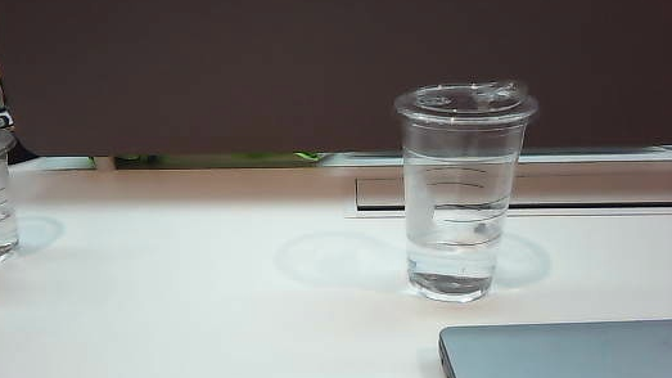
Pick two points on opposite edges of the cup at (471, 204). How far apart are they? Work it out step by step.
Real span ≈ 15.8 cm
Edge pixels: (464, 83), (477, 298)
Apparent span = √((477 - 464)² + (298 - 83)²) = 215 px
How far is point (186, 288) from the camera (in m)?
0.476
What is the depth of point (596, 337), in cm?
36.1
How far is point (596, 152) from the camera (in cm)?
72.4
